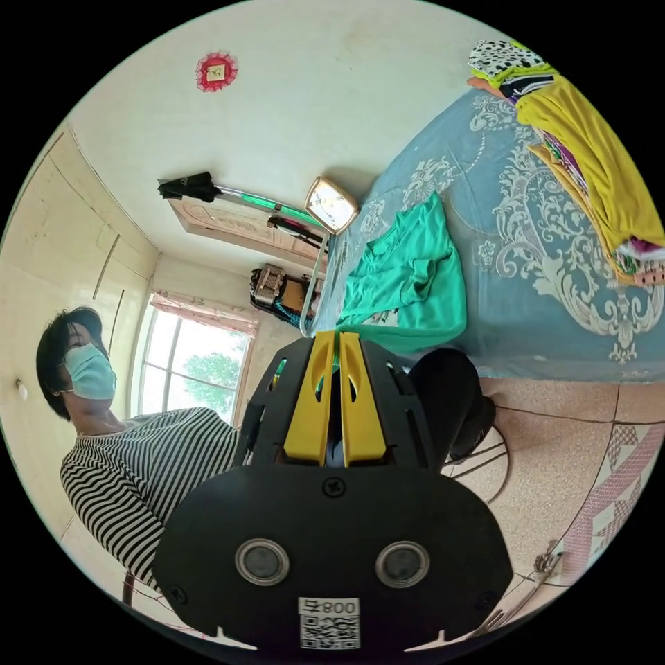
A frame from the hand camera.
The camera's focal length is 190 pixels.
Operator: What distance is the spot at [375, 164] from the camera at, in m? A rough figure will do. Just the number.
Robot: 1.0
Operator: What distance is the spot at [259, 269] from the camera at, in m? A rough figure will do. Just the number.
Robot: 3.2
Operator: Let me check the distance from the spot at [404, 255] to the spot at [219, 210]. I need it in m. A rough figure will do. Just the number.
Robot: 2.2
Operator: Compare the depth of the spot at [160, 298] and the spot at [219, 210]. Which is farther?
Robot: spot at [160, 298]
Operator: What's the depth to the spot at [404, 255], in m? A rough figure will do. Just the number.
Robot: 0.7
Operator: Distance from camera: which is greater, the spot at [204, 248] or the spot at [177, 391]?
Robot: spot at [177, 391]
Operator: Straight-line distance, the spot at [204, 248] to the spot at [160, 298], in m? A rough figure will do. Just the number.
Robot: 1.7
